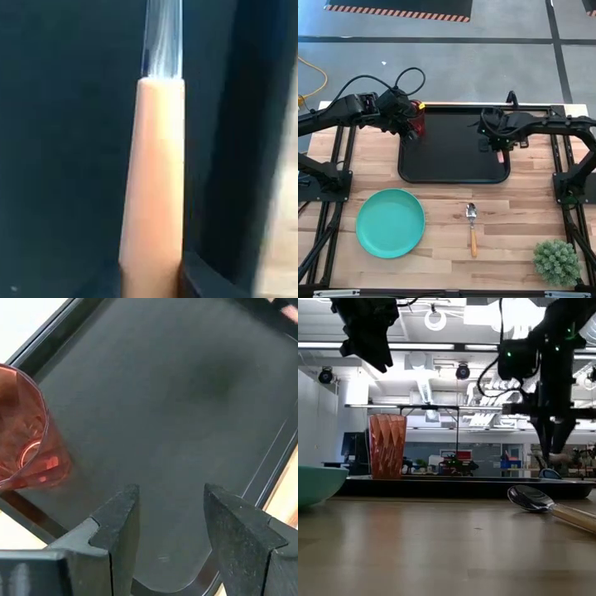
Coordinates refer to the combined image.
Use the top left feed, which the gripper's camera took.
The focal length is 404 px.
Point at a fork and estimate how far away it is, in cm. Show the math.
Pixel: (156, 167)
Opposite edges: (126, 202), (183, 204)
Apparent size = sqrt((183 - 126)^2 + (204 - 202)^2) = 57 px
Actual size ≈ 1.4 cm
Distance from the camera = focal length * actual size / apparent size = 404 * 1.4 / 57 = 9.9 cm
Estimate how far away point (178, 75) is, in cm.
9.8
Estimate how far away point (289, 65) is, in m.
0.159
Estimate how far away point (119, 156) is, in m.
0.171
